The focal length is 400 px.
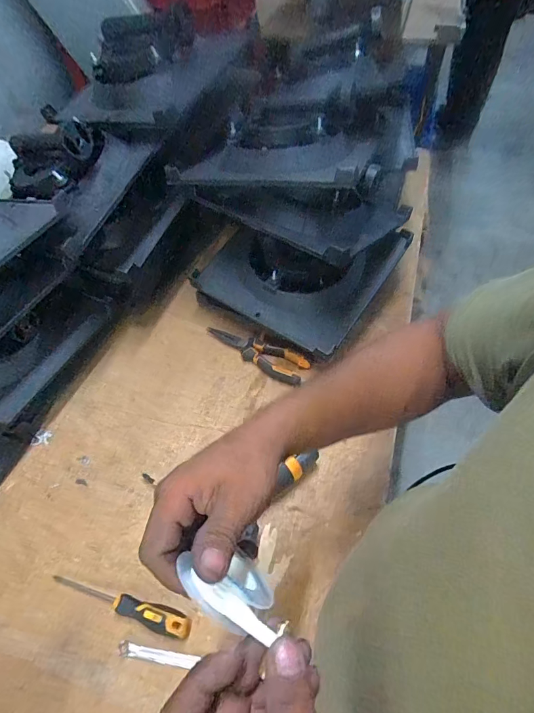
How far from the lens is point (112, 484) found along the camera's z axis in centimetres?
59.8

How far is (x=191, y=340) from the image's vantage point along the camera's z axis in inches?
29.53

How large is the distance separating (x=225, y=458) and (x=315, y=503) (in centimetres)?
34.8

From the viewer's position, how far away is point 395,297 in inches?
30.63

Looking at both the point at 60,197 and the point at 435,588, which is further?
the point at 60,197

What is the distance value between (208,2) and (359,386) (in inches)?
42.65

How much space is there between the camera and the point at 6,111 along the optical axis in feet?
3.60

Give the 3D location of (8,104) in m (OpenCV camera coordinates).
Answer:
(-0.715, -0.699, 1.095)

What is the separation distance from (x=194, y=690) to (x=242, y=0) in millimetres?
1306

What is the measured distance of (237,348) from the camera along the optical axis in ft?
2.37

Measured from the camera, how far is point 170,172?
0.61 metres

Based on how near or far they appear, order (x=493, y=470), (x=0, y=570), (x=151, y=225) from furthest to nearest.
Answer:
(x=151, y=225) > (x=0, y=570) > (x=493, y=470)

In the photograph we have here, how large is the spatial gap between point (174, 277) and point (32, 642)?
0.56 m

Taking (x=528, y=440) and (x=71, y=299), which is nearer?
(x=528, y=440)

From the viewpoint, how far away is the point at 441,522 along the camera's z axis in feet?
0.78

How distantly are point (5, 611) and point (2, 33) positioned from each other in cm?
134.4

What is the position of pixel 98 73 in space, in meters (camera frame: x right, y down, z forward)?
(-0.287, -0.481, 0.673)

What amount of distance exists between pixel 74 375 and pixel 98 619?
1.236 ft

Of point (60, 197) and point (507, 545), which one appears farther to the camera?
point (60, 197)

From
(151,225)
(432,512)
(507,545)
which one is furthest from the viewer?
(151,225)

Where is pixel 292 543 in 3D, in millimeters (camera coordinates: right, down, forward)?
(34, 253, 536)

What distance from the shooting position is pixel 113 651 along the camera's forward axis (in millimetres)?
477

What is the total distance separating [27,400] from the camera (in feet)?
2.10
